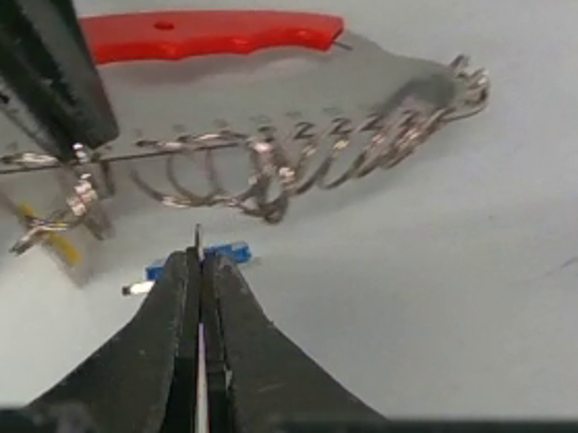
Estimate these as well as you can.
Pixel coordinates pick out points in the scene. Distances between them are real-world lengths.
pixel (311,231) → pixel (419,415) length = 7 cm
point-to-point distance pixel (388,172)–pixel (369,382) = 7 cm
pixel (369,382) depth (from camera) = 26 cm
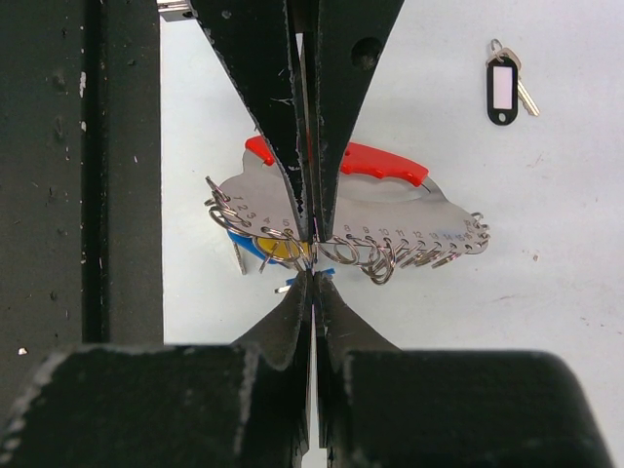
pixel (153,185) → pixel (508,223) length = 23 cm
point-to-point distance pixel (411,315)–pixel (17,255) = 23 cm
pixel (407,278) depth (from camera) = 25 cm
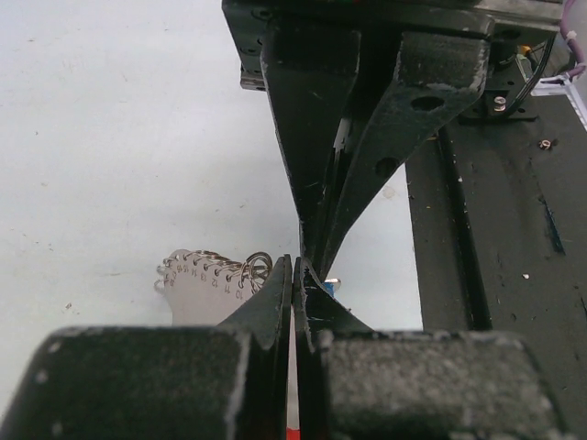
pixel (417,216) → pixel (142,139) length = 27 cm
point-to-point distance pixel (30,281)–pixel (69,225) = 5 cm
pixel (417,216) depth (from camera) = 29 cm
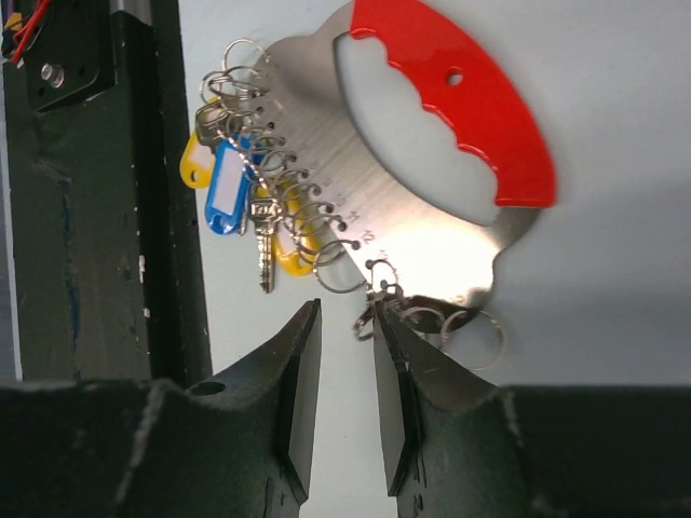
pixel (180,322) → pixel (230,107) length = 12 cm
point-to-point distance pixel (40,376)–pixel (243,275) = 17 cm
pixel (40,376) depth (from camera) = 27 cm
